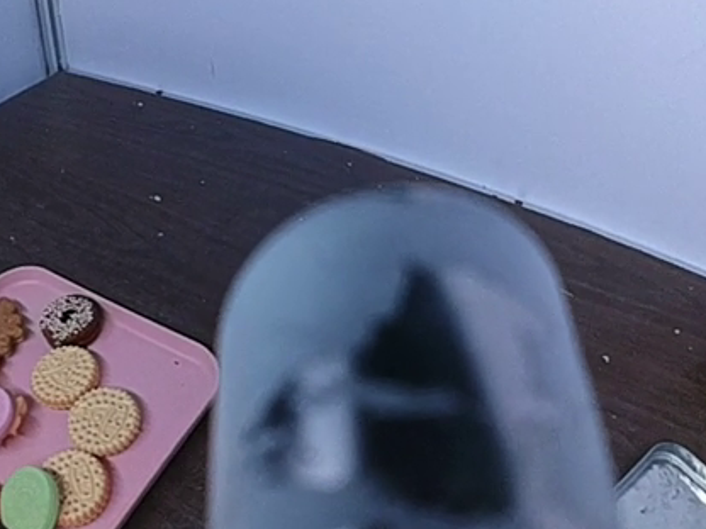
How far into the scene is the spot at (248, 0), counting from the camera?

It's roughly 23.0 in from the lens.

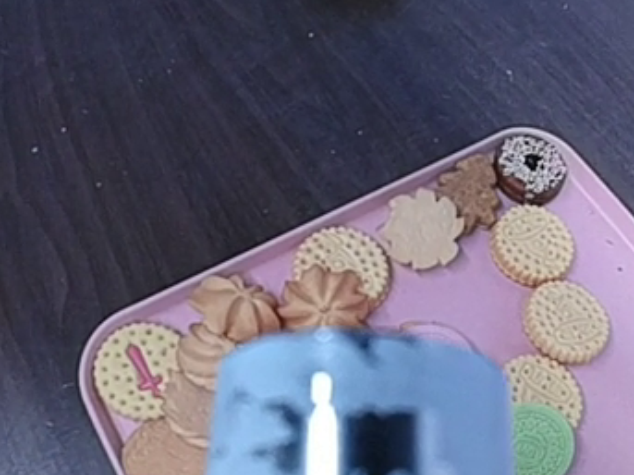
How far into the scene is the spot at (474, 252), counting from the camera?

It's roughly 13.0 in from the lens.

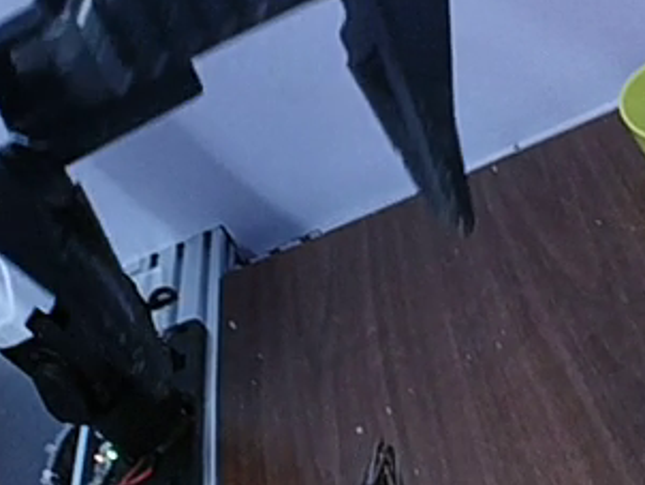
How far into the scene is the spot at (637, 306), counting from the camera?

It's roughly 16.2 in from the lens.

